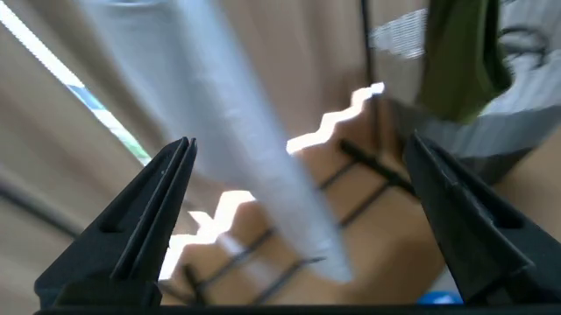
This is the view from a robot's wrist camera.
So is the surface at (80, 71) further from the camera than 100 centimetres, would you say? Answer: no
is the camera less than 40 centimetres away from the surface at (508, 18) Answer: no
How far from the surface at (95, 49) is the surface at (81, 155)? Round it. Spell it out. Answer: twenty-five centimetres
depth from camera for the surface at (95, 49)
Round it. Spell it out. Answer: fifty-nine centimetres
